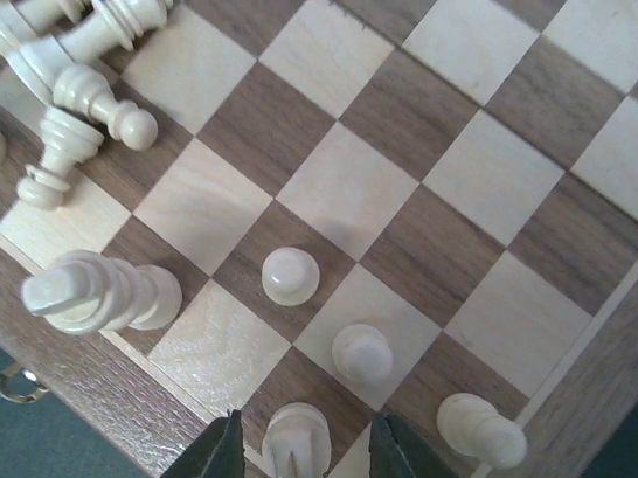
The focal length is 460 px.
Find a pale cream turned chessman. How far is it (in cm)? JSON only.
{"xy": [89, 292], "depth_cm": 8.2}
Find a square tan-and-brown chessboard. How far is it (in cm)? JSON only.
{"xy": [465, 154], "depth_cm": 13.2}
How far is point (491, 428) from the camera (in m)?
0.103
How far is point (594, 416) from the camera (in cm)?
12.5
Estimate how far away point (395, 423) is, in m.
0.085
